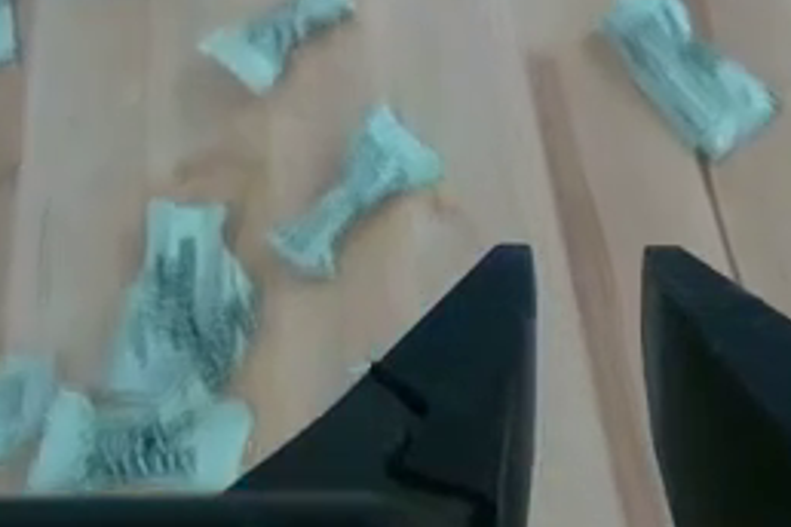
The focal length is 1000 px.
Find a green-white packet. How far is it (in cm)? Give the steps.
Location: (712, 99)
Opposite edges: (652, 100), (708, 44)
Size in the image = sqrt((708 - 652)^2 + (100 - 44)^2) = 79 px
Physical size: about 2.5 cm
Distance = focal length * physical size / size in the image = 1000 * 2.5 / 79 = 31.6 cm
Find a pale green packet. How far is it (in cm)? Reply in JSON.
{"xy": [249, 47], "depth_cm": 33.3}
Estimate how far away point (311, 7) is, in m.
0.339
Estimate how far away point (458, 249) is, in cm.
29.5
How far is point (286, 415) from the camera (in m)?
0.280
